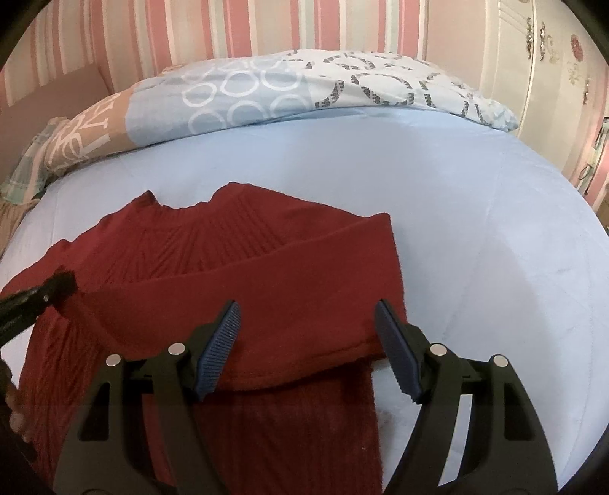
(1) The point at x=228, y=285 vs the point at x=287, y=42: is the first one nearer the camera? Reply YES or NO.
Solution: YES
(2) How far apart are the point at x=409, y=152 and the point at x=498, y=281 in real space, point to point?
Solution: 0.272 metres
(3) Say which is nearer to the lens: the point at x=409, y=152 or the point at x=321, y=247.
Solution: The point at x=321, y=247
(4) Less than 0.1 metres between the lens and the point at x=426, y=376? Reply YES or NO.
Solution: YES
(5) distance from camera to the point at x=498, y=281?
Solution: 0.188 metres
